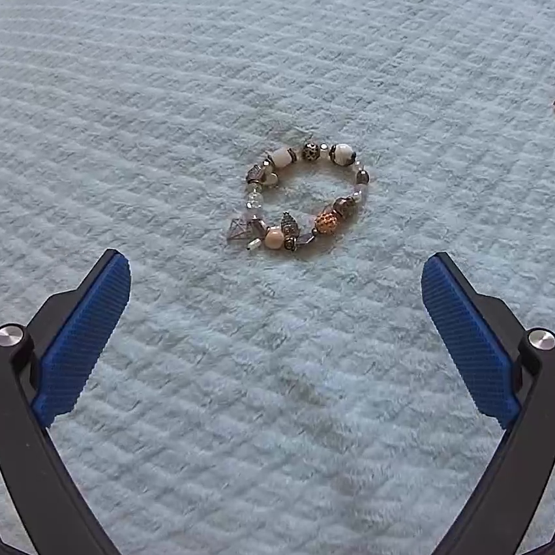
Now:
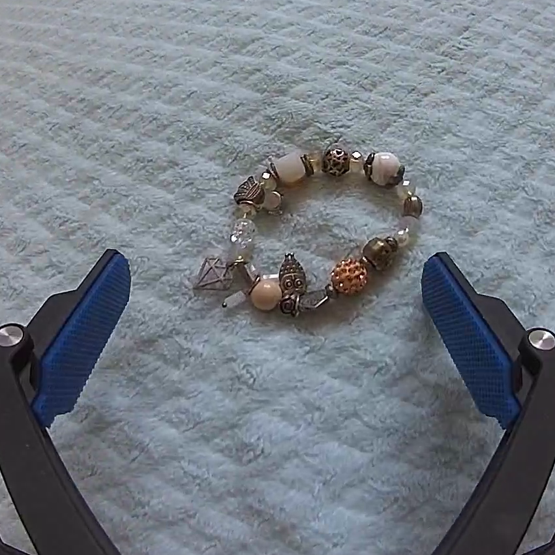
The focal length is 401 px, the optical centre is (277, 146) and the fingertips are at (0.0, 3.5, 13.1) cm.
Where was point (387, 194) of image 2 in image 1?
[345, 170]
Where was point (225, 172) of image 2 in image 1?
[237, 163]
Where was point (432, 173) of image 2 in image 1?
[375, 155]
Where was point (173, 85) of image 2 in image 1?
[189, 103]
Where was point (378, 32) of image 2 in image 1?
[334, 57]
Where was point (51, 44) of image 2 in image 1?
[73, 70]
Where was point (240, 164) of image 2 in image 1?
[247, 156]
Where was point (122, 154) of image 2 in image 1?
[159, 155]
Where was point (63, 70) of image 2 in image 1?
[91, 92]
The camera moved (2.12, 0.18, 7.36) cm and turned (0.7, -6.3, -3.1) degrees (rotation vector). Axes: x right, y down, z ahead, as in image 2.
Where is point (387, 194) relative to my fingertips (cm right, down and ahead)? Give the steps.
Same point in image 1: (345, 170)
Lens distortion: too large to triangulate
Depth by eye ≈ 13.7 cm
Right of the camera ≈ 3.9 cm
Down from the camera ≈ 1.7 cm
Offset = (right, down, depth) − fingertips = (3.9, 1.7, 13.7) − (0.0, 3.5, 13.1) = (3.9, -1.8, 0.6) cm
Would closing now pinch that exact spot? maybe
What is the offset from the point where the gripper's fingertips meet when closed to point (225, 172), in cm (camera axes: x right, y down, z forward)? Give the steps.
Same point in image 1: (237, 163)
Lens distortion: small
Corrected for the turn = (237, 163) rotated by (-0.7, 6.3, 3.1) degrees = (280, 167)
Parallax in x = 280 − 225 = 55 px
Pixels from centre = 280 − 277 = 3 px
Depth = (focal length × move right − pixels from centre × move ahead) / parallax = (401 × 2.12 − 3 × 7.36) / 55 = (850.12 − 22.08) / 55 = 828.04 / 55 = 15.1 cm
Right of the camera = (x − centre x) × depth / focal length = (225 − 277) × 15.1 / 401 = -2.0 cm
Down from the camera = (y − centre y) × depth / focal length = (172 − 146) × 15.1 / 401 = 1.0 cm
Offset = (right, down, depth) − fingertips = (-2.0, 1.0, 15.1) − (0.0, 3.5, 13.1) = (-2.0, -2.5, 2.0) cm
Would closing now pinch that exact spot? no
